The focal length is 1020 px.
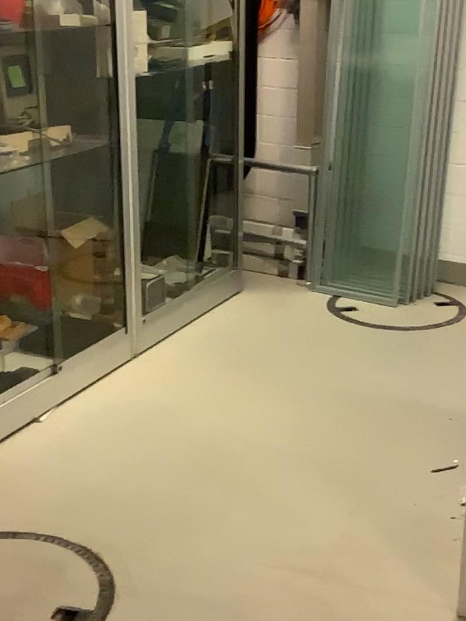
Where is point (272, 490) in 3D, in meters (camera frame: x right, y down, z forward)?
(0.12, 0.55, 3.12)

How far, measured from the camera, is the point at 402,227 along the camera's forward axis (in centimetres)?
478

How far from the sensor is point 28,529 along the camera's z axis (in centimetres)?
288

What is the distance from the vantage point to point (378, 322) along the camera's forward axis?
450 cm

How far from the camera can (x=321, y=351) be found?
13.7 feet

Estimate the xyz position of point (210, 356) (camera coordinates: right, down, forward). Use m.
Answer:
(-0.09, 0.19, 4.14)

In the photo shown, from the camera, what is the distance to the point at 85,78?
13.1 ft

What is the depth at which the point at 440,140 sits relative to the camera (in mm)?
4800

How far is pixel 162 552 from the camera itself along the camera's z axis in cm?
279

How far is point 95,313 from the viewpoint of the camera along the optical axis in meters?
4.10

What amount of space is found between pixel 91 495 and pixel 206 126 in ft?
6.89

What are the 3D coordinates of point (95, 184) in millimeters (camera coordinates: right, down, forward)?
(-536, -494, 3991)

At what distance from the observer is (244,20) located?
4.61 metres
